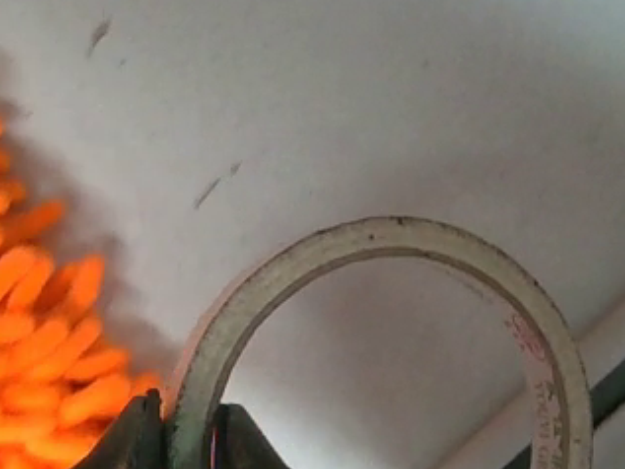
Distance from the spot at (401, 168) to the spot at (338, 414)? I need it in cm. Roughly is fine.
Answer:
7
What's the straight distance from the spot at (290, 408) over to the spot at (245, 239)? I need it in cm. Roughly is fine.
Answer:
5
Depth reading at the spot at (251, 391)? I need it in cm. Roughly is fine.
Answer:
22
